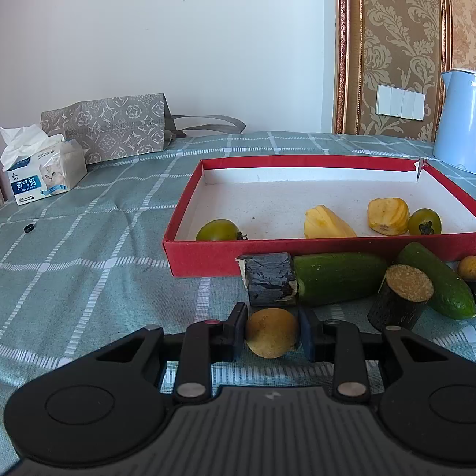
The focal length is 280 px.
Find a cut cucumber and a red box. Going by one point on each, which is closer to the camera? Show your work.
Cut cucumber: at (328, 278), depth: about 16.1 cm
Red box: at (274, 189), depth: about 32.7 cm
Compare the depths: 16.1 < 32.7
Closer: cut cucumber
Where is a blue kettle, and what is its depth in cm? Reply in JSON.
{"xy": [467, 144], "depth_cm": 45.4}
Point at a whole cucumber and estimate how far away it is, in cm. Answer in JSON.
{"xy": [453, 300], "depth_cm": 15.2}
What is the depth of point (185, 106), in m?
0.70
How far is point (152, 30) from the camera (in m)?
0.55
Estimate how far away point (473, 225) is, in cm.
25.1
